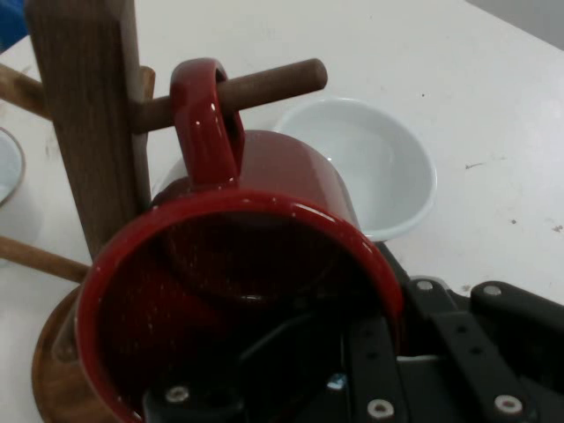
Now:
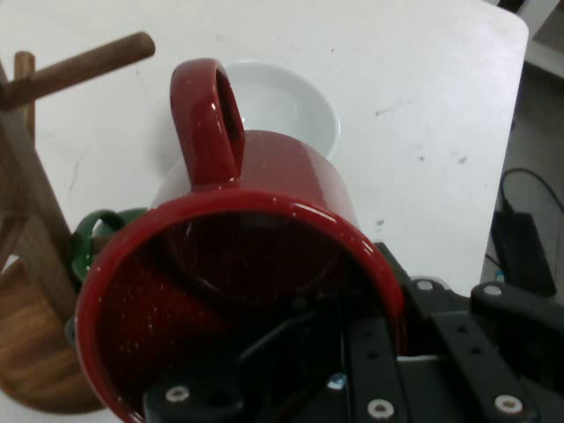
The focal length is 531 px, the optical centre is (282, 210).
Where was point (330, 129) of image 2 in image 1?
[424, 180]
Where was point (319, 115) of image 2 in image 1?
[412, 164]
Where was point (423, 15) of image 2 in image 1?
[520, 70]
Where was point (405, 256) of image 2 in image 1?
hidden
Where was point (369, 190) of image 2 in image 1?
[455, 250]
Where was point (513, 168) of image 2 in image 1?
out of view
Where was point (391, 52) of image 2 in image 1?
[485, 105]
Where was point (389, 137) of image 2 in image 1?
[478, 194]
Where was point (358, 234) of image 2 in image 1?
on the gripper
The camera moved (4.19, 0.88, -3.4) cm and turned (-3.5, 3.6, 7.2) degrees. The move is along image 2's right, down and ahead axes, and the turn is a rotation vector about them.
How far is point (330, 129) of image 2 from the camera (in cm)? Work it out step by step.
In image 1: (424, 180)
Lens distortion: small
Without the rotation = (424, 180) rotated by (3.5, -3.6, -7.2) degrees = (383, 133)
Shift in x = 383 - 330 = 53 px
Pixels from centre = 383 - 282 = 101 px
Depth = (focal length · move right - pixels from centre · move ahead) / shift = (531 · 4.19 - 101 · (-3.4)) / 53 = (2224.89 - (-343.4)) / 53 = 2568.29 / 53 = 48.5 cm
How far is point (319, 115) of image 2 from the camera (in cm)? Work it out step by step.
In image 1: (412, 164)
Lens distortion: small
Without the rotation = (412, 164) rotated by (3.5, -3.6, -7.2) degrees = (369, 118)
Shift in x = 369 - 319 = 50 px
Pixels from centre = 369 - 282 = 87 px
Depth = (focal length · move right - pixels from centre · move ahead) / shift = (531 · 4.19 - 87 · (-3.4)) / 50 = (2224.89 - (-295.8)) / 50 = 2520.69 / 50 = 50.4 cm
